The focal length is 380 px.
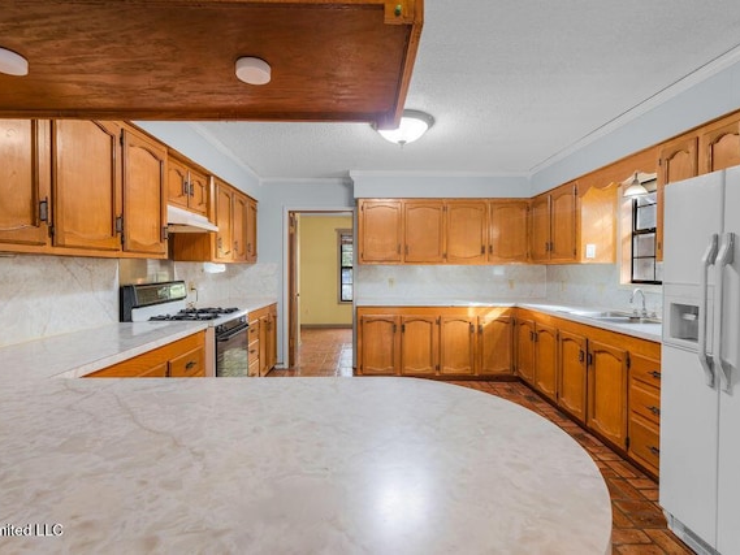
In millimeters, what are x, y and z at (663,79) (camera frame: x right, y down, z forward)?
(1722, -1160, 2250)

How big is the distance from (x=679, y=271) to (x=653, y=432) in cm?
104

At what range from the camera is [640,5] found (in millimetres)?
1643

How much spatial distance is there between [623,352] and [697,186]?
3.87 ft

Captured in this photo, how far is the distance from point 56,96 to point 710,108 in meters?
2.93

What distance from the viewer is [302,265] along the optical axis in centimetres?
800

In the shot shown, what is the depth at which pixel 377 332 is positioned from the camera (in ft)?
13.6

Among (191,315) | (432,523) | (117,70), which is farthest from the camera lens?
(191,315)

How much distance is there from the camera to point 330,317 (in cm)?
798

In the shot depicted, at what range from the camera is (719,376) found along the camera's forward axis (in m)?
1.53

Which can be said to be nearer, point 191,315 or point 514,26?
point 514,26

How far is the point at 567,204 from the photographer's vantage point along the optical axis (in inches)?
144

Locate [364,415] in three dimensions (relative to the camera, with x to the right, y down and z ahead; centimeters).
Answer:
(-1, 31, 84)

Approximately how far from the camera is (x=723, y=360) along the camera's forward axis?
1.50 m

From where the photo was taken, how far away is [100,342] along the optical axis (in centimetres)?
181

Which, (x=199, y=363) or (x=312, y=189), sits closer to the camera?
(x=199, y=363)

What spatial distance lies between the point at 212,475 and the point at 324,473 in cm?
17

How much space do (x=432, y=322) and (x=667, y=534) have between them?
2520 mm

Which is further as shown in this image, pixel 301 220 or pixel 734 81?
pixel 301 220

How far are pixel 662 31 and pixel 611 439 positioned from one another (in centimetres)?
240

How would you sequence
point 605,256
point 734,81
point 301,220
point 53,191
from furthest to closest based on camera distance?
1. point 301,220
2. point 605,256
3. point 734,81
4. point 53,191

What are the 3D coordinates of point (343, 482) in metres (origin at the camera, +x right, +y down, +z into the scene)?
(-0.04, 0.31, 0.56)

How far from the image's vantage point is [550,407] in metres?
3.46
